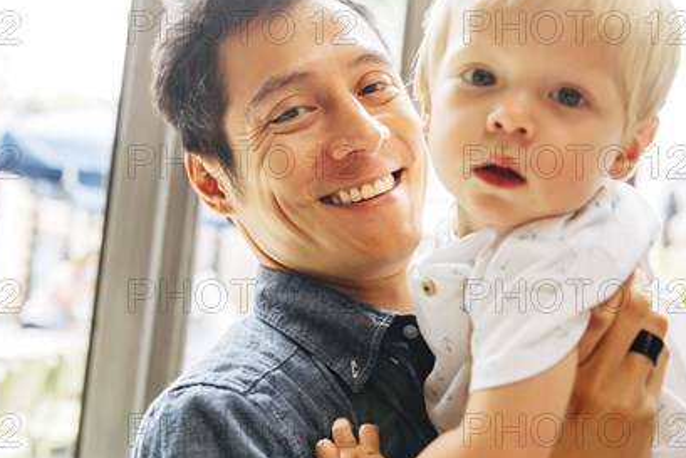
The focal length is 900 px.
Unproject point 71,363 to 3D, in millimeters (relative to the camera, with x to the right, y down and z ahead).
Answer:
(-662, 327, 2157)

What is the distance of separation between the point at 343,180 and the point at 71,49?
114 cm

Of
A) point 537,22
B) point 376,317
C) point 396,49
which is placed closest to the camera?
point 537,22

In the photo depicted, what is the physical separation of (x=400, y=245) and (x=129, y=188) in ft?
2.90

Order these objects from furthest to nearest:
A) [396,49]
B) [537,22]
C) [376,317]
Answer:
[396,49] → [376,317] → [537,22]

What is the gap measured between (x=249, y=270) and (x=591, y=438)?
4.21ft

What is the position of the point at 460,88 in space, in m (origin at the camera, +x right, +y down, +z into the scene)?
(0.14, -0.16, 1.04)

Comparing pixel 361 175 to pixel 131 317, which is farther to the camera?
pixel 131 317

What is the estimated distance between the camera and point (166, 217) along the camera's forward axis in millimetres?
2039

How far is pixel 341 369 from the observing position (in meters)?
1.23

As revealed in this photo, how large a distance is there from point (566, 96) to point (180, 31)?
0.70m

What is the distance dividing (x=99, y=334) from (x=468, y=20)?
4.30 ft

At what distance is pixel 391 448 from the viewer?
3.81ft

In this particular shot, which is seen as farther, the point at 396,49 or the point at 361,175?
the point at 396,49

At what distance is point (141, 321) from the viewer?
204 cm

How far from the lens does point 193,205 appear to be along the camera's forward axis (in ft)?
6.77

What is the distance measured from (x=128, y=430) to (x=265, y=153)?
0.94 metres

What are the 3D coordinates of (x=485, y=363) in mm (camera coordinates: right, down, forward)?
(150, 141, 956)

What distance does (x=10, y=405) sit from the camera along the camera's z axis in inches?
92.4

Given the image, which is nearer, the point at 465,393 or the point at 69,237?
the point at 465,393

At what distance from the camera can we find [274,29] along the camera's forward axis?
4.57 ft

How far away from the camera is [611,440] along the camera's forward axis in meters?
1.04

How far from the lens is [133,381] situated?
203 cm
